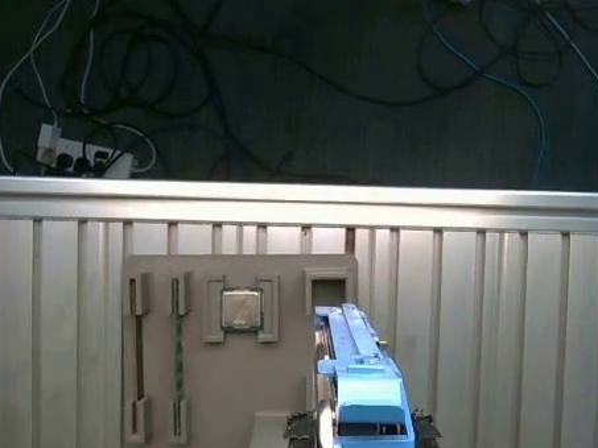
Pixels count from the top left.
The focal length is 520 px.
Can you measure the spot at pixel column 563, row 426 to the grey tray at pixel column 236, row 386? That's roughly 0.303 metres.
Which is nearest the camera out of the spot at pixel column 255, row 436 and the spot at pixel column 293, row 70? The spot at pixel column 255, row 436 is in front.
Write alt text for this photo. A blue gripper reaches over a grey tray holding a square chip-like part, with loose cables on the dark floor beyond.
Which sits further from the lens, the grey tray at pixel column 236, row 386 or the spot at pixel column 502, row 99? The spot at pixel column 502, row 99 is the farther one.
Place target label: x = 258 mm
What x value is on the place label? 258 mm
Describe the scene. A camera looks down on a ridged, pale metal work surface with a moulded holder on it, which has slots and a square metallic part. A gripper comes in from the bottom edge. Past the table's edge, a white power strip and tangled cables lie on a dark floor.
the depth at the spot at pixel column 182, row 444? That's 0.459 metres.
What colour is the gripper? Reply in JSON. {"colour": "blue"}
